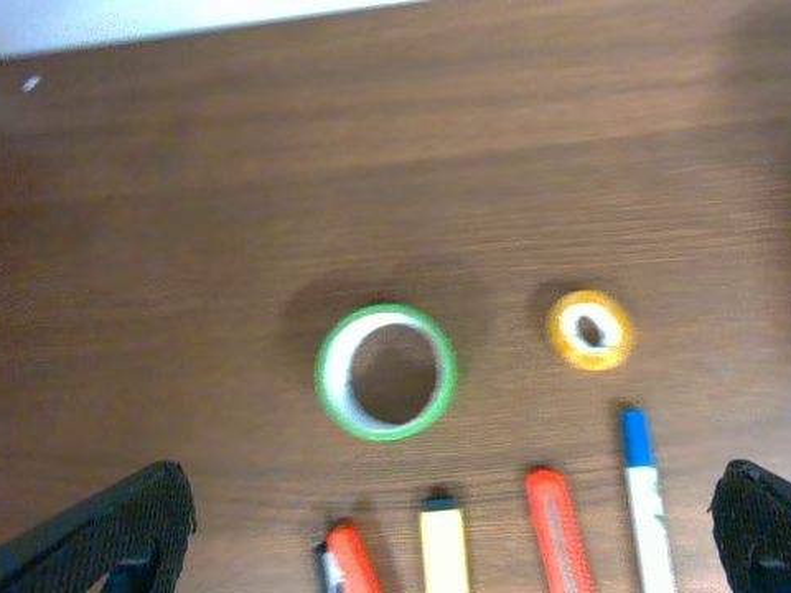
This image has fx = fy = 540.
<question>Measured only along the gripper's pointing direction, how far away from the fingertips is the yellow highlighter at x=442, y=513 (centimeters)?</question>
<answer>19.5cm</answer>
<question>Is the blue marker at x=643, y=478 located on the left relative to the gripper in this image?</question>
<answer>no</answer>
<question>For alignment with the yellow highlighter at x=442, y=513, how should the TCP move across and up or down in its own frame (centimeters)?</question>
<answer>left 1.1cm / down 22.3cm</answer>
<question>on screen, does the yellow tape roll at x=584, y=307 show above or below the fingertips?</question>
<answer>above</answer>
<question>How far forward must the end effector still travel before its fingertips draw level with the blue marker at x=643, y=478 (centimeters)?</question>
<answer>20.1cm</answer>
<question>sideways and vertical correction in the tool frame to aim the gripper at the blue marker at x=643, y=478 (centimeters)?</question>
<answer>right 12.6cm / down 19.8cm</answer>
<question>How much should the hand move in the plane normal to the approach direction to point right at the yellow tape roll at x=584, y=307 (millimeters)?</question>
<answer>right 90mm / down 103mm</answer>
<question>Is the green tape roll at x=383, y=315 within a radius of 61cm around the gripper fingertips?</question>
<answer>yes</answer>
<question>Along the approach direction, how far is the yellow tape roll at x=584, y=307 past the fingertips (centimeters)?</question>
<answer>27.2cm</answer>
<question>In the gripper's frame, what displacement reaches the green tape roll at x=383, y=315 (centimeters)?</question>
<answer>left 5.1cm / down 9.9cm / forward 25.1cm</answer>
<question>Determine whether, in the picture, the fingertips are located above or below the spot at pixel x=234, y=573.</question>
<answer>above</answer>
